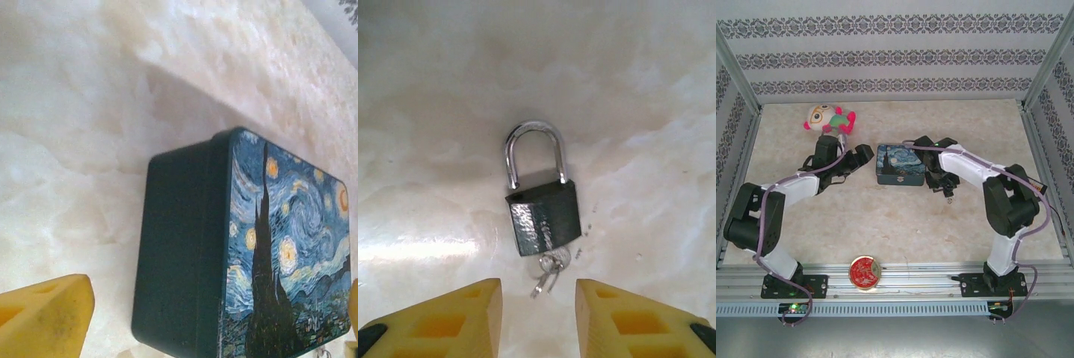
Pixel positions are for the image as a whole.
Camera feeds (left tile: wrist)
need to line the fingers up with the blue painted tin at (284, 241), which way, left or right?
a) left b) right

b

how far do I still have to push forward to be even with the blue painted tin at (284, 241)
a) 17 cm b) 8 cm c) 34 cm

b

